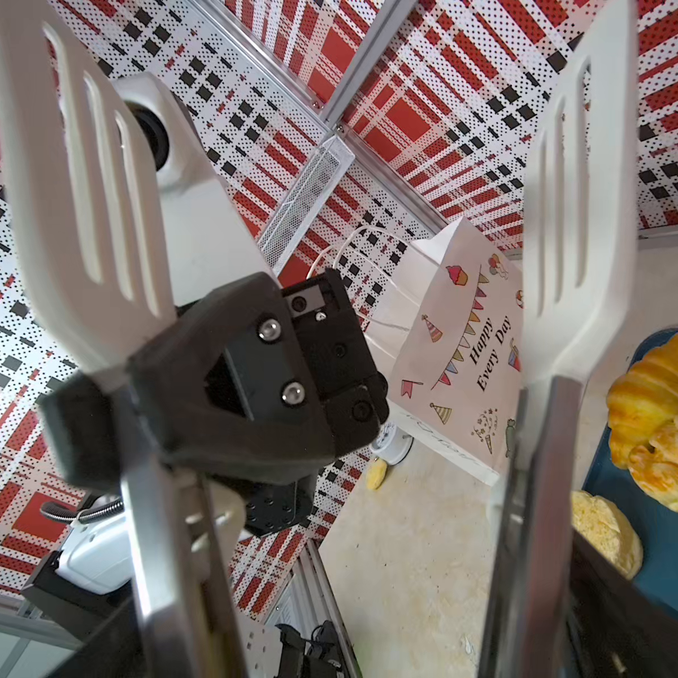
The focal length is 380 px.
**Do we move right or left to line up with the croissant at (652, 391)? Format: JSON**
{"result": "right"}

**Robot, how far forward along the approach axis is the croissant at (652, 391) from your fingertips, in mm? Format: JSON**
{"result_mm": 250}

